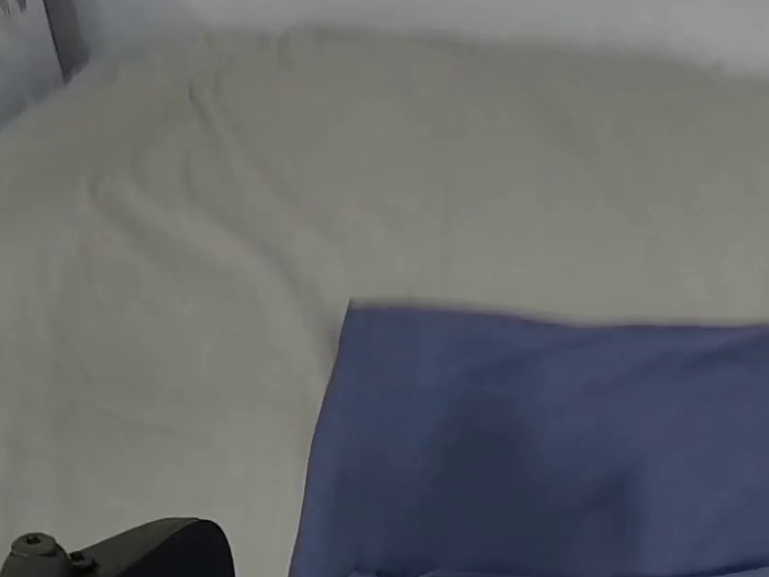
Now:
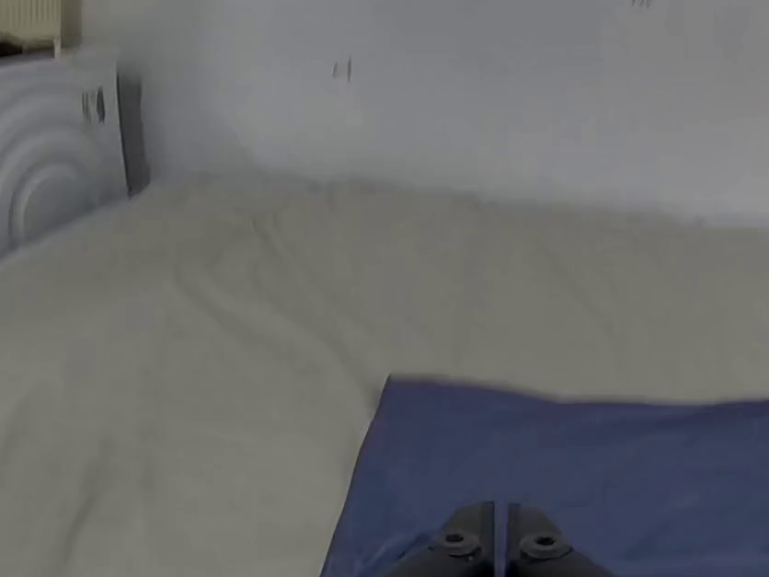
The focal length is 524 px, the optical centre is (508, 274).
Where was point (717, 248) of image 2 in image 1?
[744, 100]
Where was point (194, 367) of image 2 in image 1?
[109, 311]
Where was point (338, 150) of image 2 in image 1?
out of view
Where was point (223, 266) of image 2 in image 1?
[149, 158]
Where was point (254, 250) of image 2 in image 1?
[187, 131]
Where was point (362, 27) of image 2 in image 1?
out of view
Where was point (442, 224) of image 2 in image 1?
[416, 72]
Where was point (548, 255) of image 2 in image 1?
[548, 107]
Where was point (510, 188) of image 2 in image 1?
[495, 24]
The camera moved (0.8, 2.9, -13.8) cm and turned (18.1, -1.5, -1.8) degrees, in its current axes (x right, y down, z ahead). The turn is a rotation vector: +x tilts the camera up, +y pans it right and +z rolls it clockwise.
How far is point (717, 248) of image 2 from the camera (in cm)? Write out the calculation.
In image 1: (744, 100)
Lens distortion: too large to triangulate
Depth by eye ≈ 90.6 cm
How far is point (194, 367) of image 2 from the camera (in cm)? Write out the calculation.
In image 1: (109, 311)
Lens distortion: too large to triangulate
Depth by eye ≈ 44.4 cm
